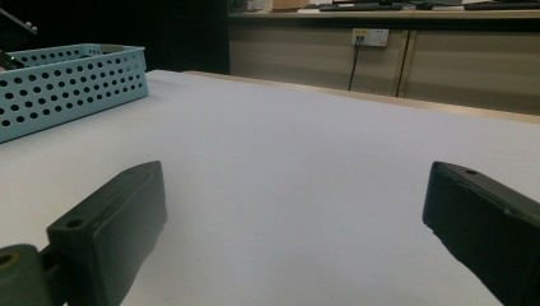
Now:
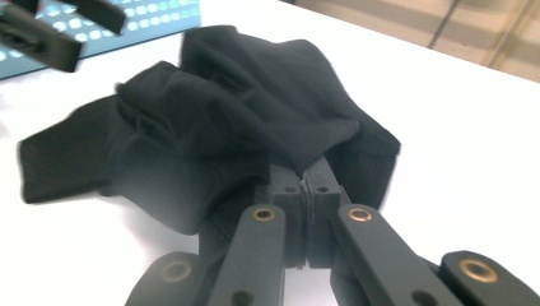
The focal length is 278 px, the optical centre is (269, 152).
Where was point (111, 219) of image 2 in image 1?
hidden
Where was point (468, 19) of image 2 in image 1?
[368, 72]
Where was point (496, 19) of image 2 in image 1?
[388, 69]
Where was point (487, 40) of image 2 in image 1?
[387, 85]
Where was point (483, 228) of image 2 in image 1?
[354, 171]
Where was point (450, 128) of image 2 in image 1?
[335, 126]
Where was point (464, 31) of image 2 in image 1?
[369, 80]
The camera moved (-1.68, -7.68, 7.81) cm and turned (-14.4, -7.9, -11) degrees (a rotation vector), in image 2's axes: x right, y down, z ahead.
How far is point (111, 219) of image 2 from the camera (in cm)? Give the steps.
Match in image 1: hidden, so can't triangulate
Depth by eye ≈ 17.2 cm
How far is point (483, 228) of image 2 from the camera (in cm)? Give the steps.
Match in image 1: (354, 171)
Lens distortion: small
With the camera's turn undone = (354, 171) rotated by (14.4, 7.9, 11) degrees = (400, 121)
Shift in y = 121 - 228 = -107 px
Pixels from centre = 121 - 152 = -31 px
Depth = (focal length · move down - pixels from centre · move ahead) / shift = (278 · (-7.68) - (-31) · 7.81) / (-107) = (-2135.04 - (-242.11)) / (-107) = -1892.93 / (-107) = 17.7 cm
